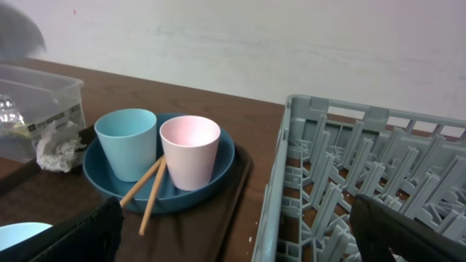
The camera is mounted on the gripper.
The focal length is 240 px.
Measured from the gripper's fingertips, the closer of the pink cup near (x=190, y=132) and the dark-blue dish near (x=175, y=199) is the dark-blue dish.
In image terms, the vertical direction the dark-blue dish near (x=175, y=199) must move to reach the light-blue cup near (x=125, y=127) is up.
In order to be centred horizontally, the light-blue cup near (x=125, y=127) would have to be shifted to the right.
